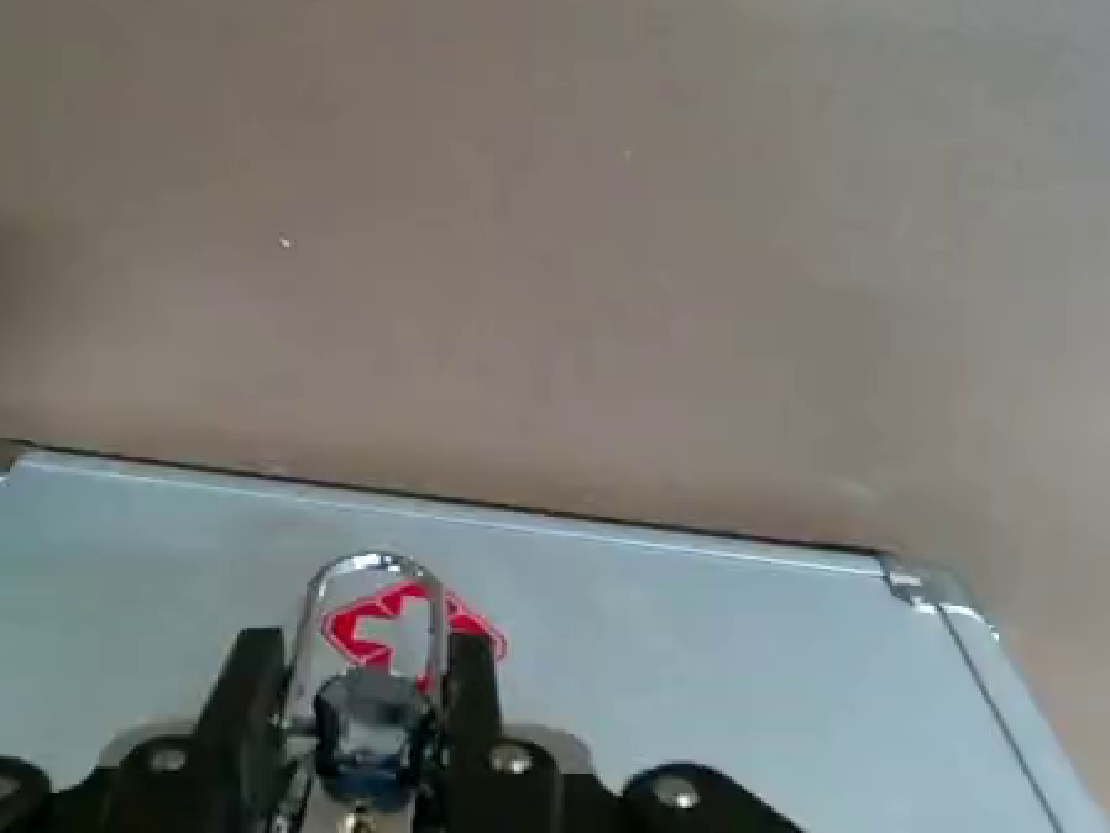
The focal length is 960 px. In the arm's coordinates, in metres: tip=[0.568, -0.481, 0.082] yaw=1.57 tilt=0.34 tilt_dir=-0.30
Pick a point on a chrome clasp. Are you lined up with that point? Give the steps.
Chrome clasp: pixel (369, 631)
Going straight down, the gripper lands at: (368, 683)
Gap right in the image ~ -0.004 m
Gap up in the image ~ -0.011 m (as if seen from straight overhead; perspective puts the point's pixel above the landing spot)
Image right, in the arm's axes = (cos(yaw), sin(yaw)) = (cos(1.57), sin(1.57)) = (0.001, 1.000)
Image up, in the arm's axes = (-sin(yaw), cos(yaw)) = (-1.000, 0.001)
Move = gap right * image right + gap up * image up = -0.004 * (0.001, 1.000) + (-0.011) * (-1.000, 0.001) = (0.011, -0.004) m
New position = tip + move = (0.568, -0.481) + (0.011, -0.004) = (0.579, -0.485) m
Length of the move = sqrt(0.011**2 + (-0.004)**2) = 0.012 m
Lined up (within 0.02 m)? 0.012 < 0.02, so yes
